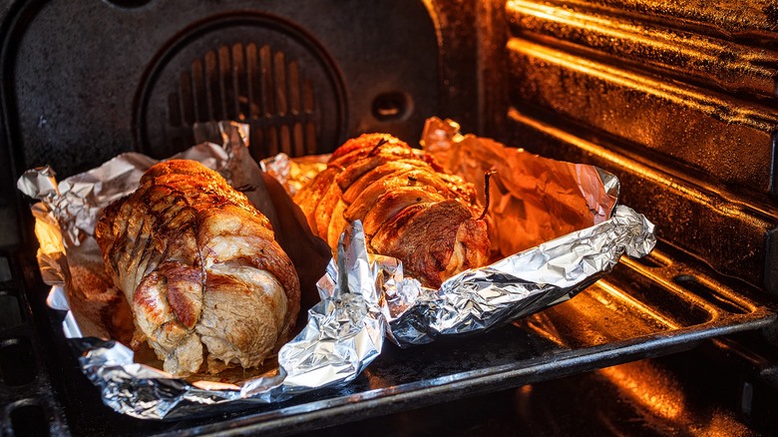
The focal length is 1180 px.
How far away does the roasted meat @ column 198, row 269 sit from the point where this was shot?
1) 1.394 meters
2) 0.785 meters
2
I'd like to know the width of the perforated metal grille @ column 249, row 98.
1) 0.199 meters
2) 0.126 meters
3) 0.314 meters
4) 0.080 meters
2
Can you estimate how wide the roasted meat @ column 198, row 269 actually is?
1) 0.023 meters
2) 0.011 meters
3) 0.111 meters
4) 0.051 meters
3
What's the range from the camera to the perforated metal grille @ column 249, row 98?
1) 1.056 meters
2) 2.744 meters
3) 1.702 meters
1
